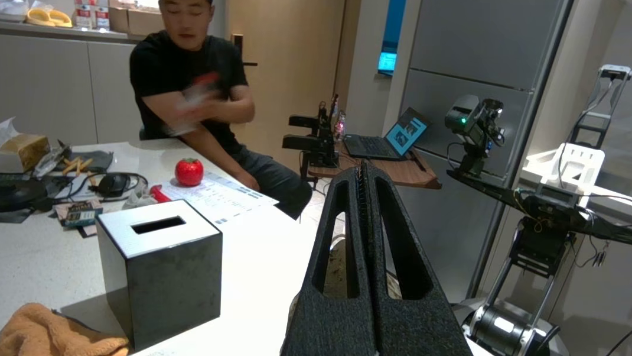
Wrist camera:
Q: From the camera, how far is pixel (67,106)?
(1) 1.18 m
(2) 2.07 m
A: 2
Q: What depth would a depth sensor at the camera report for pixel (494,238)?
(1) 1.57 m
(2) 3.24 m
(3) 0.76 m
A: 1
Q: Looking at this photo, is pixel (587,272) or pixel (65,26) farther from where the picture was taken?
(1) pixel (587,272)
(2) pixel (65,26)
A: 2
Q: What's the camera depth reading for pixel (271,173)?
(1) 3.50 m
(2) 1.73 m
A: 2
